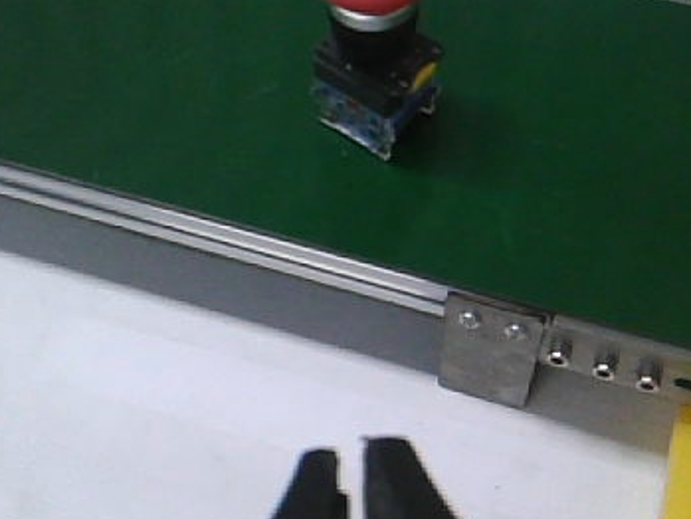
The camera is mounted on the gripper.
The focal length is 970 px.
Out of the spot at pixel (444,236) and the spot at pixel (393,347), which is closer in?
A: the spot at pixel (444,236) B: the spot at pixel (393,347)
A
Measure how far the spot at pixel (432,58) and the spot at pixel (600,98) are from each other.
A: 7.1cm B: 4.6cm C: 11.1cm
A
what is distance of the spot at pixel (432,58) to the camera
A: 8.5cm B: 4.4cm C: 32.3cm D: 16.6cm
C
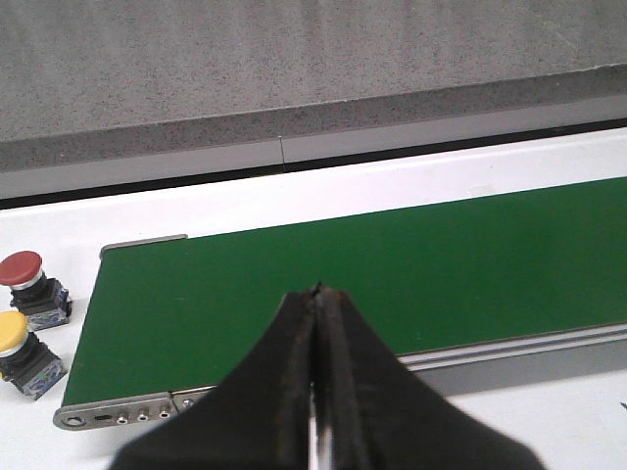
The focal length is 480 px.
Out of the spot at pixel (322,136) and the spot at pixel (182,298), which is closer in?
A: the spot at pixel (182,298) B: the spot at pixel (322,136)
A
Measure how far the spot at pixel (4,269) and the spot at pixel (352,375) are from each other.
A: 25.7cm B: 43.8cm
B
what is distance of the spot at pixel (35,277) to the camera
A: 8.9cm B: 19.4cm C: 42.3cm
C
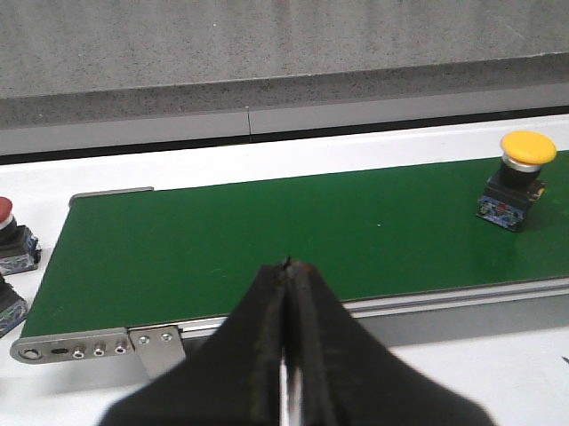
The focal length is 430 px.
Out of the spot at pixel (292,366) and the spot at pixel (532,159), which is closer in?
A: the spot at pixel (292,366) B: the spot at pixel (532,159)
A
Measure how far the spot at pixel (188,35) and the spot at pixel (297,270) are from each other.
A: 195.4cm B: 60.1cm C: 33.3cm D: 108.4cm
B
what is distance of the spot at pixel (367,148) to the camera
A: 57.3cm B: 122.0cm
A
